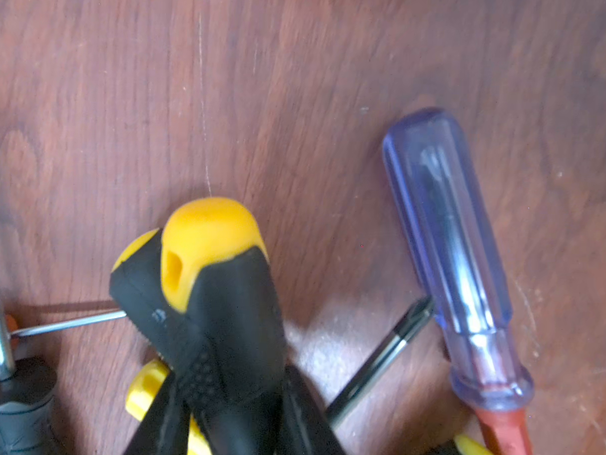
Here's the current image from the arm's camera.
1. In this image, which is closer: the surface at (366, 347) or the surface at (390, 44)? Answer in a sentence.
Weighing the surface at (366, 347) against the surface at (390, 44) for camera distance, the nearer is the surface at (390, 44).
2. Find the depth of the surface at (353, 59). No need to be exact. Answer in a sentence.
Measured from the camera, the surface at (353, 59) is 105 millimetres away.
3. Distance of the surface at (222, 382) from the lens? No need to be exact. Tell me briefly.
The camera depth at the surface at (222, 382) is 83 millimetres.
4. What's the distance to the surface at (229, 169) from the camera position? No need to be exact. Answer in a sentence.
The surface at (229, 169) appears at a camera distance of 109 millimetres.
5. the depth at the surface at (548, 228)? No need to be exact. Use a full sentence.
The distance between the camera and the surface at (548, 228) comes out to 123 millimetres.
